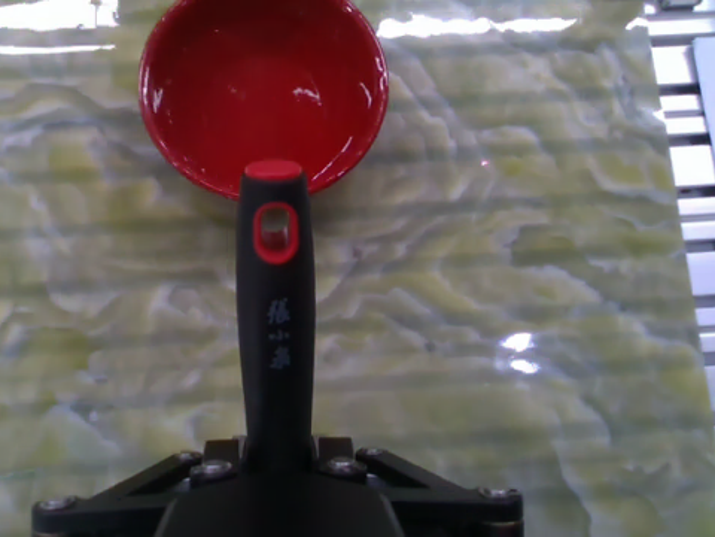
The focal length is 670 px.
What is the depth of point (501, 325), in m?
0.47
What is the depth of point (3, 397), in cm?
44.7
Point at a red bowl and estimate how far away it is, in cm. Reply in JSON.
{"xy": [262, 81], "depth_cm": 48.5}
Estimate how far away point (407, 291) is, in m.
0.47
